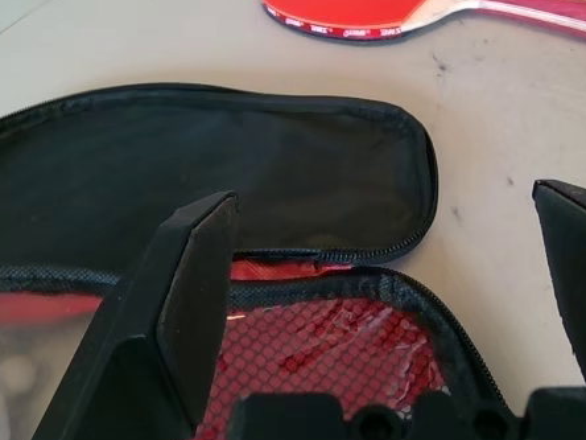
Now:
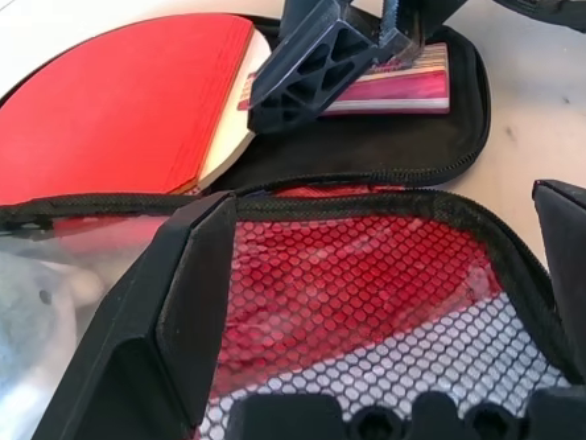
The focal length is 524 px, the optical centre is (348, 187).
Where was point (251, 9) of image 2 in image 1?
[209, 80]
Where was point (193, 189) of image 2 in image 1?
hidden
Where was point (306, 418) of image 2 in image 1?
on the gripper
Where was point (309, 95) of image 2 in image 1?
moved
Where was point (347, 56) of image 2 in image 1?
moved
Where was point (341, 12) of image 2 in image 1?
moved
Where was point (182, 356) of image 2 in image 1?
on the gripper
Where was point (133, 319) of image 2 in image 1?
on the gripper
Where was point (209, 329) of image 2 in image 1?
on the gripper
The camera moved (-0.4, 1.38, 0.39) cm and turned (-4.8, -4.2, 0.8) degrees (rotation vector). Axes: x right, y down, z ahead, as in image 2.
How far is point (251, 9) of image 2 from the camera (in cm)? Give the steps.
In image 1: (209, 80)
Lens distortion: small
With the camera's turn undone = (209, 80) rotated by (4.8, 4.2, -0.8) degrees = (245, 37)
Disparity in y = 37 - 9 = 28 px
Pixels from centre = 37 - 187 = -150 px
Depth = (focal length · move down - pixels from centre · move ahead) / disparity = (524 · 1.38 - (-150) · 0.39) / 28 = (723.12 - (-58.5)) / 28 = 781.62 / 28 = 27.9 cm
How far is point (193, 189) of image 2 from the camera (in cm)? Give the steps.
In image 1: hidden, so can't triangulate
Depth by eye ≈ 19.9 cm
